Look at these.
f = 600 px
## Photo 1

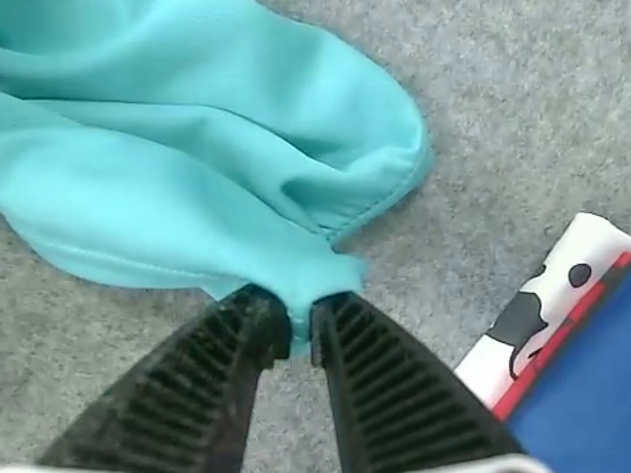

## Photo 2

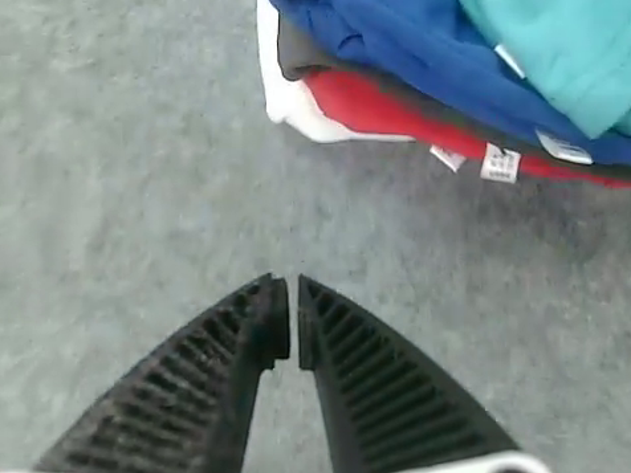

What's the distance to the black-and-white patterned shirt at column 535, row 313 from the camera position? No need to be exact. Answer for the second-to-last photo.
Roughly 22 centimetres.
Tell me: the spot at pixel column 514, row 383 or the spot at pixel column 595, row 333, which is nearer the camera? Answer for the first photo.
Looks like the spot at pixel column 595, row 333.
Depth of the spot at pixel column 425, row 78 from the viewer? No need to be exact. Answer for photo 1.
21 centimetres from the camera.
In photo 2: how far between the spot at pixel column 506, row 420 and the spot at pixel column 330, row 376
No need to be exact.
They're about 18 centimetres apart.
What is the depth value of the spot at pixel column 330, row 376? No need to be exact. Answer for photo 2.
I'd estimate 10 centimetres.
